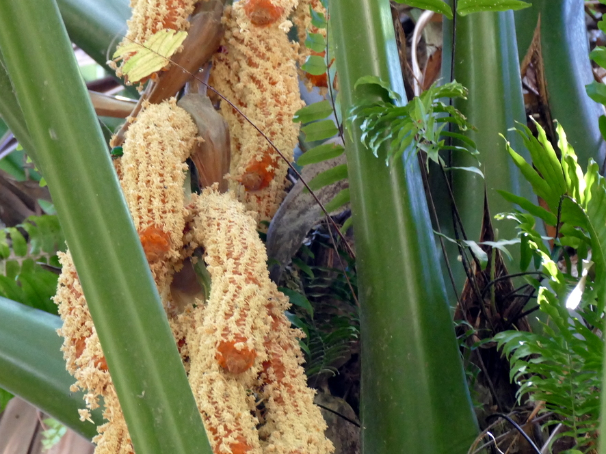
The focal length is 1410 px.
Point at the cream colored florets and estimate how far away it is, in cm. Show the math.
Location: (260, 110)
Endpoints: (234, 7), (263, 219)
Apparent span = √((263 − 234)² + (219 − 7)²) = 214 px
Real span ≈ 16.1 cm
Depth = focal length × real span ÷ apparent span = 1410 × 16.1 ÷ 214 = 106.1 cm
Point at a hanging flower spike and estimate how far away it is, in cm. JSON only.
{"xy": [229, 331], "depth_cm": 94.1}
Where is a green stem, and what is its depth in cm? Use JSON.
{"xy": [490, 105], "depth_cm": 119.8}
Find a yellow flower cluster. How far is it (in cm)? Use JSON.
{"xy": [96, 383], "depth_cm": 95.8}
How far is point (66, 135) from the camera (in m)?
0.82
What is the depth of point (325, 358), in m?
1.13
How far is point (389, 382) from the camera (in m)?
1.02
